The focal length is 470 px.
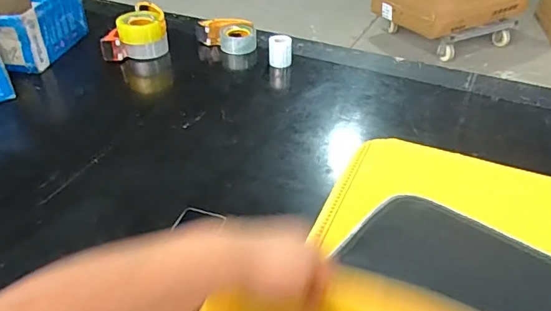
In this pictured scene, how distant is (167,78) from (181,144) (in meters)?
0.458

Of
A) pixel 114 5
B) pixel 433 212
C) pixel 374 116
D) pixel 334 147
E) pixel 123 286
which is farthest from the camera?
pixel 114 5

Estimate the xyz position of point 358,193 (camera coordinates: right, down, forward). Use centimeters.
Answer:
(14.8, 6.7, 83.5)

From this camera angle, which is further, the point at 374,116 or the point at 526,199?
the point at 374,116

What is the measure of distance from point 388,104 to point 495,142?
24.9cm

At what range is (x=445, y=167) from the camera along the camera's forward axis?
88.1 cm

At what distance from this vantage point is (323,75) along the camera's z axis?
1.224 metres

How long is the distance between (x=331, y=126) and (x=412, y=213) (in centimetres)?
31.1

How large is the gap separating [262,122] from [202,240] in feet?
2.166

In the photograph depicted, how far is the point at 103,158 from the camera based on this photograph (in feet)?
2.941

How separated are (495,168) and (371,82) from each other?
1.343ft

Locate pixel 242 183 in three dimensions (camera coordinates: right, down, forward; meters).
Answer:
(-0.061, 0.053, 0.872)

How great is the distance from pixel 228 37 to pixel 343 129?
0.486 metres

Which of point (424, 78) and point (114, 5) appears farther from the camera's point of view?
point (114, 5)

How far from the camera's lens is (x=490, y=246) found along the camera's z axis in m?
0.761

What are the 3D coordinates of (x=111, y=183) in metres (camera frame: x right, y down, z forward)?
(-0.302, 0.051, 0.865)

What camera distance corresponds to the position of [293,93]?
115.0 cm

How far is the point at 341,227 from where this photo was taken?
772 millimetres

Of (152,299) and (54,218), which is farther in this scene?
(54,218)

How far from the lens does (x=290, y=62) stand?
123.6 cm

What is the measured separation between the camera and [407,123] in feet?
3.424

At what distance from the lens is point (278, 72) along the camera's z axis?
1.269 meters

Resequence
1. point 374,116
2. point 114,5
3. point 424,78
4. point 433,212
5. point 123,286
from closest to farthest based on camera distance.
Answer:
point 123,286, point 433,212, point 374,116, point 424,78, point 114,5
